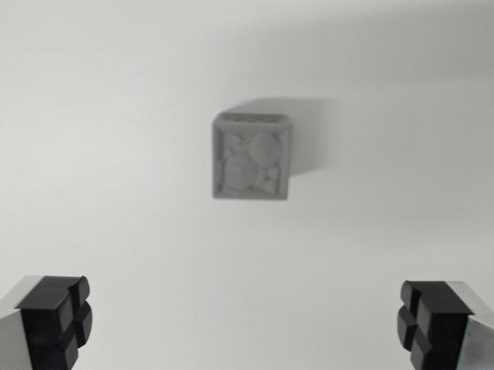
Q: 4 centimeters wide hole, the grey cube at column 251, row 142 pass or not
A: No.
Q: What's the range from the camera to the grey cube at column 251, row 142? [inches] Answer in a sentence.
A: The distance from the camera to the grey cube at column 251, row 142 is 10.4 inches.
